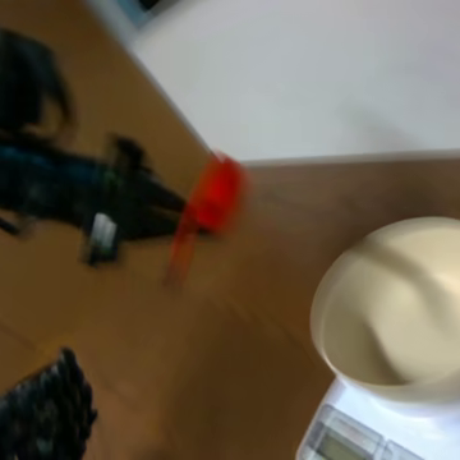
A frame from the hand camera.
As seen in the photo, from the gripper the white bowl near column 418, row 293 is off to the right.
Horizontal side of the scale near column 362, row 429 where the fingertips appear: left
For the scale near column 362, row 429 versus the white bowl near column 418, row 293 in the camera frame, the vertical direction is down.
